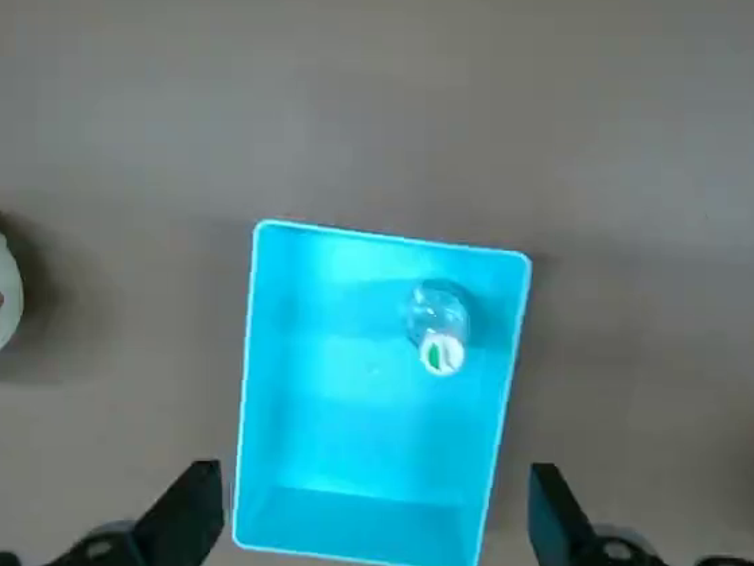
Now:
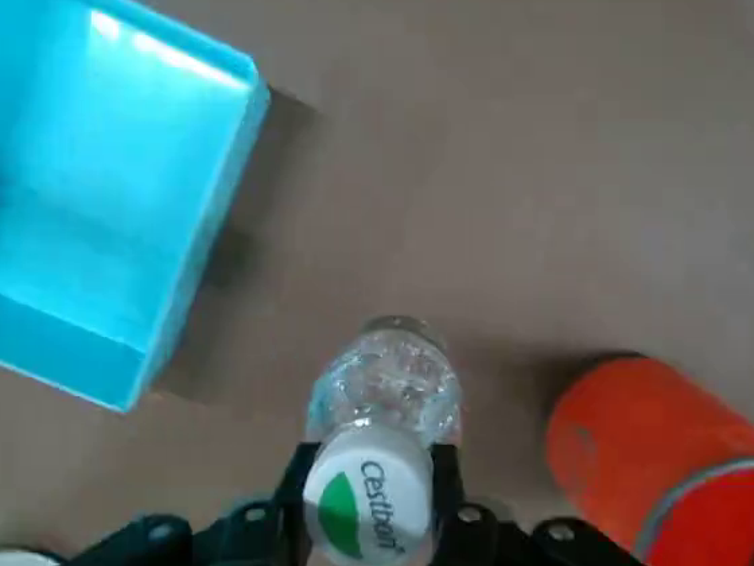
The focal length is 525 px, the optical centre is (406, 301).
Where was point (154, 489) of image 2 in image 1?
out of view
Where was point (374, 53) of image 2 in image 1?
[589, 196]
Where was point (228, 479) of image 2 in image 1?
out of view
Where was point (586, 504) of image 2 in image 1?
out of view
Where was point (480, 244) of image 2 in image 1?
[725, 330]
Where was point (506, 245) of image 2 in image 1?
[750, 323]
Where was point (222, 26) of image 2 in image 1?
[452, 216]
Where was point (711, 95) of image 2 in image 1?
out of view
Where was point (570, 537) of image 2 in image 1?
on the gripper
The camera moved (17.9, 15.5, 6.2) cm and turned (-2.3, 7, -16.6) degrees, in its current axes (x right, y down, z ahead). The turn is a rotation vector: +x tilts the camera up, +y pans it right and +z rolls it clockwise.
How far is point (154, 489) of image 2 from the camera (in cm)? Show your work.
Same point in image 1: out of view, so can't triangulate
Depth ≈ 58.7 cm
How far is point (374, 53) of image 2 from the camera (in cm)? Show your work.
Same point in image 1: (589, 196)
Lens distortion: small
Without the rotation = (589, 196) rotated by (2.3, -7, 16.6) degrees = (546, 225)
Disparity in x = 546 − 374 = 172 px
Pixels from centre = 546 − 406 = 140 px
Depth = (focal length × move right − pixels from centre × move ahead) ÷ disparity = (525 × 17.9 − 140 × 6.2) ÷ 172 = (9397.5 − 868) ÷ 172 = 8529.5 ÷ 172 = 49.6 cm
